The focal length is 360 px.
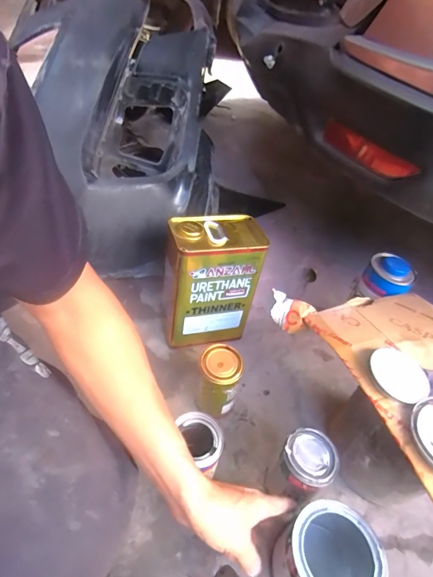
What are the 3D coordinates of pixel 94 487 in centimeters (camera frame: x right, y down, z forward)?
(-11.9, 19.4, 34.9)

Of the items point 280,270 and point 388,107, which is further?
point 280,270

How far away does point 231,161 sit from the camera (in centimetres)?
137.5

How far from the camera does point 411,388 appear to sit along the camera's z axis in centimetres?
46.4

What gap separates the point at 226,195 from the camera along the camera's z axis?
3.348ft

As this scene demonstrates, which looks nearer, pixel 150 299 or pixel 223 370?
pixel 223 370

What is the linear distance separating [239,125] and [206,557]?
4.791 feet

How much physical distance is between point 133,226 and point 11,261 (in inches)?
19.62

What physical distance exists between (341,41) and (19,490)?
27.74 inches

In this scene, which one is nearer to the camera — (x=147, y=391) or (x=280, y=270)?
(x=147, y=391)

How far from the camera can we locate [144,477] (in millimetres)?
567

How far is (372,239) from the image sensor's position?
40.49 inches

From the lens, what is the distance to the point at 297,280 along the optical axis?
922mm

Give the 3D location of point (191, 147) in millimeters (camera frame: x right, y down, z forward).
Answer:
(-56, -312, 777)

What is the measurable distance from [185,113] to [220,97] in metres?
0.74

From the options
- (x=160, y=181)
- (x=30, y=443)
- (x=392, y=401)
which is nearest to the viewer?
(x=30, y=443)

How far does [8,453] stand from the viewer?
33.3 centimetres

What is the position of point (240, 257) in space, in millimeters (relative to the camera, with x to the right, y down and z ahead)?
(42, -54, 623)

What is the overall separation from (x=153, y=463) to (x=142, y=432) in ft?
0.12

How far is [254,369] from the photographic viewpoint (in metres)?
0.72

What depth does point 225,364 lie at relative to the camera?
22.36 inches

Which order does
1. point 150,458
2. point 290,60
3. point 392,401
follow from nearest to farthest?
1. point 150,458
2. point 392,401
3. point 290,60

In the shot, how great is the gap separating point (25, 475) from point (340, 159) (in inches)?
23.44
